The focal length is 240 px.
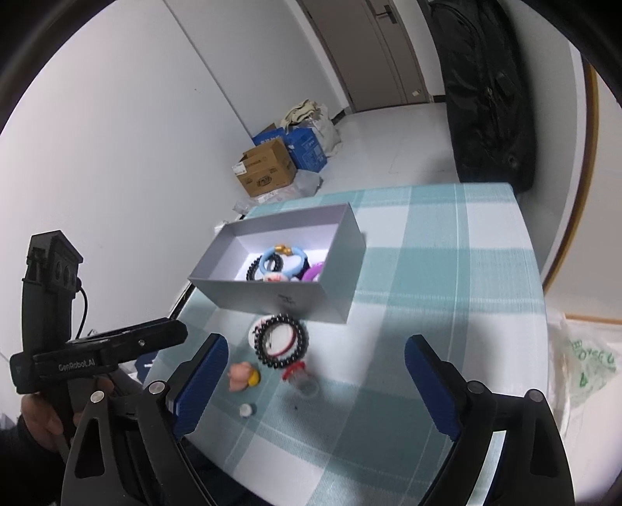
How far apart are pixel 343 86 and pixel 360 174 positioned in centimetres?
151.3

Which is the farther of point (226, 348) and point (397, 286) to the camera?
point (397, 286)

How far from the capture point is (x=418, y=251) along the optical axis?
22.8cm

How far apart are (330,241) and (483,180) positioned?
1.063 ft

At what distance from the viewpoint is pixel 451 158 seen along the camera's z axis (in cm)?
101.1

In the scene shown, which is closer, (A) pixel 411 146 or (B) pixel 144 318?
(B) pixel 144 318

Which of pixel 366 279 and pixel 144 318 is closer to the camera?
pixel 366 279

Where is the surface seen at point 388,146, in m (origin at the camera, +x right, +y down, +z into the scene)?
(0.449, -0.775, 1.327)

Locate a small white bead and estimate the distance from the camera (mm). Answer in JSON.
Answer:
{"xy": [246, 409], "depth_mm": 177}

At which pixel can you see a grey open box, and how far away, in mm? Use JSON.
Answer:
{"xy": [273, 295], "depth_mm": 207}

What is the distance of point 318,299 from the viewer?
0.616ft

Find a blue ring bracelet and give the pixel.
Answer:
(281, 259)

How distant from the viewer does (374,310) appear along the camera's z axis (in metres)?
0.207

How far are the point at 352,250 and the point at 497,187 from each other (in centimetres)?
21.7

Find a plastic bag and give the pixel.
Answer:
(583, 361)

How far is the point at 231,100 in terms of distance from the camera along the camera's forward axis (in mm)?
1087

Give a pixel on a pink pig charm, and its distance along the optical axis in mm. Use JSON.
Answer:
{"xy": [240, 376], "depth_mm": 193}

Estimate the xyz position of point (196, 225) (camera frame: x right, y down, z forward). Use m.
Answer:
(-0.601, -0.221, 1.075)

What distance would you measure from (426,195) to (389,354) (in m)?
0.208

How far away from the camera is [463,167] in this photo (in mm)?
379

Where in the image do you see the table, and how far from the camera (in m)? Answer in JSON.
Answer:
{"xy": [448, 272], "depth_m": 0.197}

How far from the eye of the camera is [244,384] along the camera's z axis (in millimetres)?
197

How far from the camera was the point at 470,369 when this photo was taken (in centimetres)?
13.7
